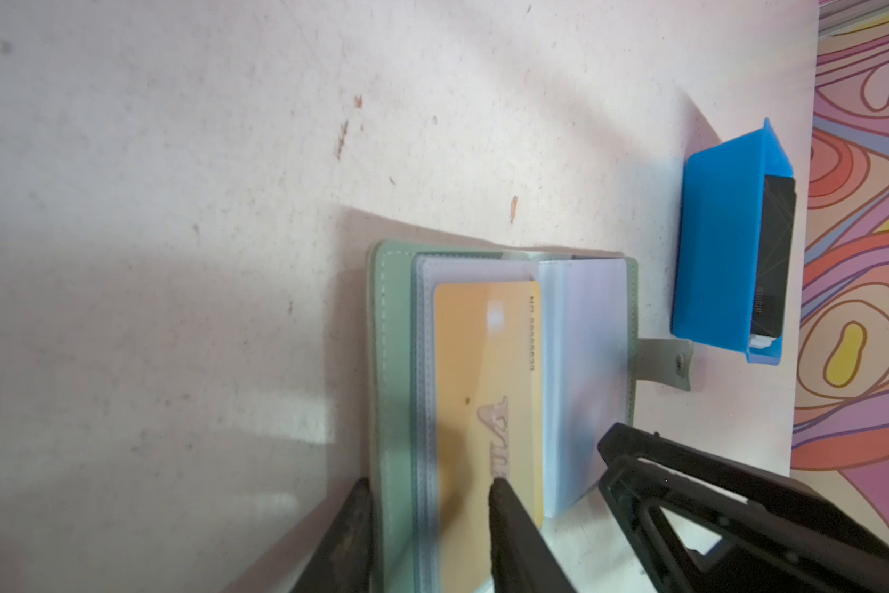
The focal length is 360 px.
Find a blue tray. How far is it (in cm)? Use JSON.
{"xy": [720, 233], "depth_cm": 21.1}
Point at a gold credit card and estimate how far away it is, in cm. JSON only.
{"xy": [476, 382], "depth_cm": 10.6}
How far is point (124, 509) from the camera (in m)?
0.070
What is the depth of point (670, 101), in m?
0.219
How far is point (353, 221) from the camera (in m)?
0.094
